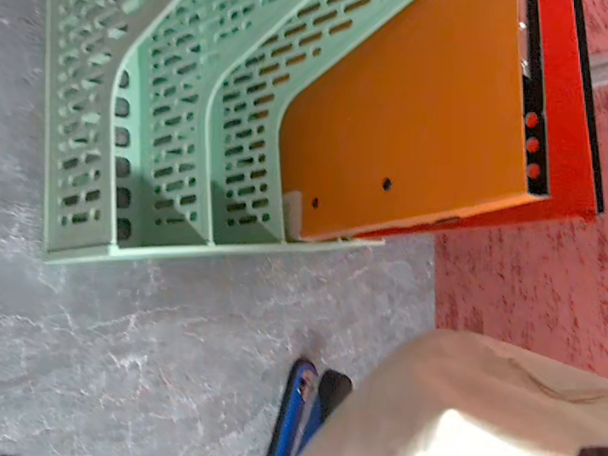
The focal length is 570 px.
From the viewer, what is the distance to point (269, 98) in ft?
1.631

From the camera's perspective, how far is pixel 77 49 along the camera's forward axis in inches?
15.47

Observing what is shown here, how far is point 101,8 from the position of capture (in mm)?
374

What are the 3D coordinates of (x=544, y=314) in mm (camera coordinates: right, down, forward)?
(343, 110, 839)

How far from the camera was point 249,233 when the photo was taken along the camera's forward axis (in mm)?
511

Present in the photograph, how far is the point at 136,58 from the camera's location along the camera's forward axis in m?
0.481

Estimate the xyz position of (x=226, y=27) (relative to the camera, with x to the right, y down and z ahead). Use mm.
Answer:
(-57, -141, 412)

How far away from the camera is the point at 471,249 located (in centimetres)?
92.7

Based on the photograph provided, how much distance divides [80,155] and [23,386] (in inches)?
5.97

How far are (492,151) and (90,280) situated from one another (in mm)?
305

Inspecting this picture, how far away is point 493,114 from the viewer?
33.6 centimetres

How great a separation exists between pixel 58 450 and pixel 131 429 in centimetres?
5.9

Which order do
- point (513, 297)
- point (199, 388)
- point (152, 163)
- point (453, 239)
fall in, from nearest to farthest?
point (152, 163), point (199, 388), point (513, 297), point (453, 239)

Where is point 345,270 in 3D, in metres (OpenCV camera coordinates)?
(0.050, 0.044, 0.705)

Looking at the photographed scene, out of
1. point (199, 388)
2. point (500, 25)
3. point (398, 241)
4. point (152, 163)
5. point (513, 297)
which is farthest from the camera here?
point (513, 297)

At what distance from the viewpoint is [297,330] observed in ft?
2.056

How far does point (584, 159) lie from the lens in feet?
1.359

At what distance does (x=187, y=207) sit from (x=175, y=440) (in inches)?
7.42

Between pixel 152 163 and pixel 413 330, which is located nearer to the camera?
pixel 152 163

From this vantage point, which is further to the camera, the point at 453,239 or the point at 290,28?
the point at 453,239

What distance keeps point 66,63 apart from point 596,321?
725mm

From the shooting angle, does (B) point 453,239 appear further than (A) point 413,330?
Yes

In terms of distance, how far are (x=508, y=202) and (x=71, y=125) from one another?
297 millimetres
